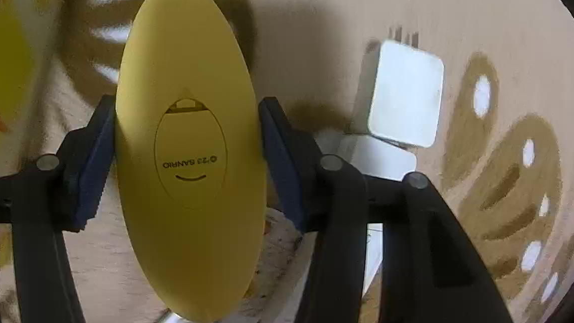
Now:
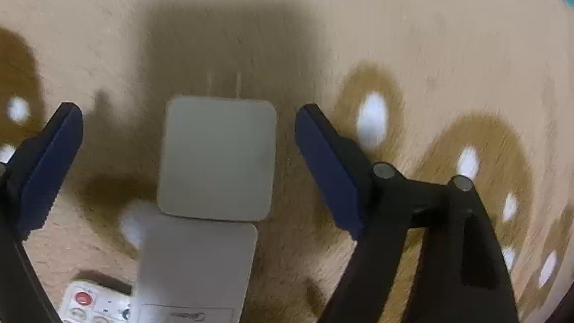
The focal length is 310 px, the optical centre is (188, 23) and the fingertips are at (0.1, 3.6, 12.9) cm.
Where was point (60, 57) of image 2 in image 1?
out of view
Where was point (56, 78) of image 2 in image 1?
[268, 8]
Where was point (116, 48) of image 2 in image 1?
out of view
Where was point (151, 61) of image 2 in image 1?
[350, 12]
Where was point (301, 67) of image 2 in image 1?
[443, 41]
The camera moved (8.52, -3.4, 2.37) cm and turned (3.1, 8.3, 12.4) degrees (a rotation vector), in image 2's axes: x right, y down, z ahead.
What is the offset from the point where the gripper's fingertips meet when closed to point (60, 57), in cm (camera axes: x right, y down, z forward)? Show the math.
Same point in image 1: out of view, so can't triangulate
Depth by eye ≈ 15.3 cm
Right of the camera ≈ -6.7 cm
Down from the camera ≈ 1.8 cm
Offset = (right, down, depth) − fingertips = (-6.7, 1.8, 15.3) − (0.1, 3.6, 12.9) = (-6.8, -1.8, 2.4) cm
Would the fingertips close on that exact spot? no
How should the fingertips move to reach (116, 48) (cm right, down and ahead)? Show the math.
Same point in image 1: out of view, so can't triangulate
Depth by eye ≈ 15.4 cm
Right of the camera = (x − centre x) × depth / focal length = (116 − 188) × 15.4 / 310 = -3.6 cm
Down from the camera = (y − centre y) × depth / focal length = (48 − 23) × 15.4 / 310 = 1.2 cm
Offset = (right, down, depth) − fingertips = (-3.6, 1.2, 15.4) − (0.1, 3.6, 12.9) = (-3.7, -2.4, 2.5) cm
Would the fingertips close on that exact spot? no
